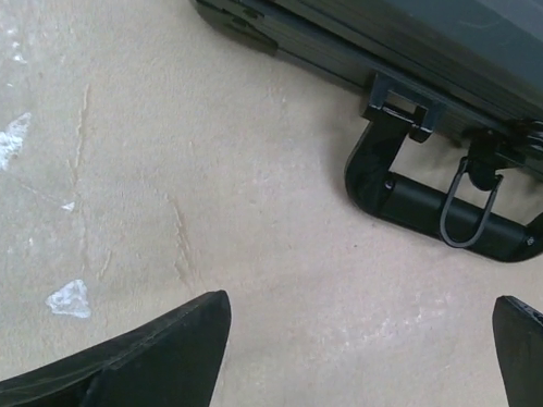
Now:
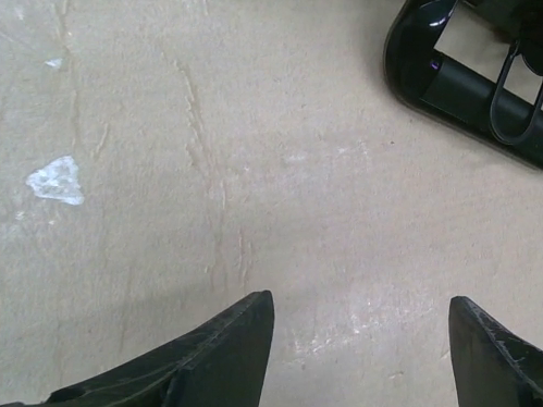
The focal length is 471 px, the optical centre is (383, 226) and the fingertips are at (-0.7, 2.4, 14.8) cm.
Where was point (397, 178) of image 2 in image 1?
[360, 276]
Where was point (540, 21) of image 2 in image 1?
[482, 148]
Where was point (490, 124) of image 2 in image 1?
[441, 233]
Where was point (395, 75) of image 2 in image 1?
[355, 194]
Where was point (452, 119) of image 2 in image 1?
[408, 226]
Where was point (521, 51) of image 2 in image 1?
[468, 170]
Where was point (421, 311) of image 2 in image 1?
[382, 389]
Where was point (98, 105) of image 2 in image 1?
[103, 236]
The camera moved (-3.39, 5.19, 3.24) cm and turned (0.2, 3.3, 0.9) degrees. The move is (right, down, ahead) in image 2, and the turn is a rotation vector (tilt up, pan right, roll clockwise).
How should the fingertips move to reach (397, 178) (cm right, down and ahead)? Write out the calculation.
In image 1: (360, 276)
Lens distortion: small
Corrected for the turn = (360, 276) rotated by (-0.2, -3.3, -0.9) degrees = (333, 278)
Shift in y = 278 − 178 = 100 px
Pixels from centre = 278 − 226 = 52 px
Depth = (focal length × move down − pixels from centre × move ahead) ÷ shift = (471 × 5.19 − 52 × 3.24) ÷ 100 = (2444.49 − 168.48) ÷ 100 = 2276.01 ÷ 100 = 22.8 cm
Right of the camera = (x − centre x) × depth ÷ focal length = (397 − 383) × 22.8 ÷ 471 = 0.7 cm
Down from the camera = (y − centre y) × depth ÷ focal length = (178 − 226) × 22.8 ÷ 471 = -2.3 cm
Offset = (right, down, depth) − fingertips = (0.7, -2.3, 22.8) − (-0.7, 2.4, 14.8) = (1.4, -4.7, 8.0) cm
Between the fingers? no
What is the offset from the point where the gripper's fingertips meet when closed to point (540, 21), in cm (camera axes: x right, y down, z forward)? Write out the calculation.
In image 1: (482, 148)
Lens distortion: small
Corrected for the turn = (482, 148) rotated by (-0.2, -3.3, -0.9) degrees = (453, 149)
Shift in y = 149 − 21 = 128 px
Pixels from centre = 149 − 226 = -77 px
Depth = (focal length × move down − pixels from centre × move ahead) ÷ shift = (471 × 5.19 − (-77) × 3.24) ÷ 128 = (2444.49 − (-249.48)) ÷ 128 = 2693.97 ÷ 128 = 21.0 cm
Right of the camera = (x − centre x) × depth ÷ focal length = (540 − 383) × 21.0 ÷ 471 = 7.0 cm
Down from the camera = (y − centre y) × depth ÷ focal length = (21 − 226) × 21.0 ÷ 471 = -9.1 cm
Offset = (right, down, depth) − fingertips = (7.0, -9.1, 21.0) − (-0.7, 2.4, 14.8) = (7.7, -11.5, 6.2) cm
Between the fingers? no
